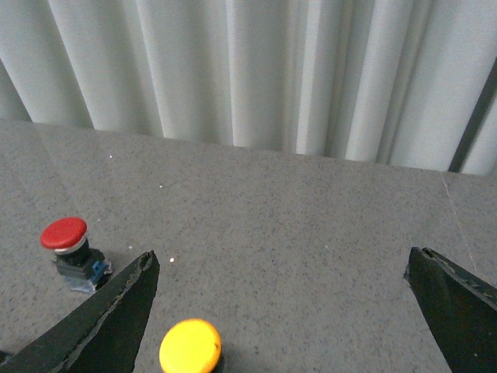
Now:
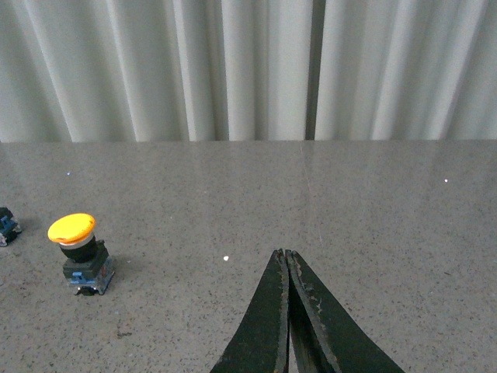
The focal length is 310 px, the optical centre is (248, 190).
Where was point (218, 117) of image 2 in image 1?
[335, 129]
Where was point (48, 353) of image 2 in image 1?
out of view
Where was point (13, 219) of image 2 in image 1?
[104, 262]
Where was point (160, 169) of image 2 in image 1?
[265, 197]
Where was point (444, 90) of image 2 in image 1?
out of view
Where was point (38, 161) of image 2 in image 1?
[130, 163]
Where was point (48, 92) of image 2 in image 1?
[145, 81]
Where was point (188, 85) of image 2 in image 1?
[308, 89]
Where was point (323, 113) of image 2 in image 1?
[485, 141]
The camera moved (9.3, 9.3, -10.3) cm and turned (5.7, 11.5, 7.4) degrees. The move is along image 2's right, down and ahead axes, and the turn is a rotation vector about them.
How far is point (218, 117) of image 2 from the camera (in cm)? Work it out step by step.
Same point in image 1: (335, 129)
Lens distortion: small
Corrected for the turn = (335, 129) rotated by (-5.7, -11.5, -7.4) degrees = (264, 156)
Parallax in x = 264 - 218 = 46 px
Pixels from centre = 264 - 248 = 16 px
Depth = (focal length × move right - pixels from centre × move ahead) / parallax = (310 × 9.3 - 16 × (-10.3)) / 46 = (2883 - (-164.8)) / 46 = 3047.8 / 46 = 66.3 cm
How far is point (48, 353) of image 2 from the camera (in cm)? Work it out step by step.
Same point in image 1: out of view, so can't triangulate
Estimated depth ≈ 25.8 cm
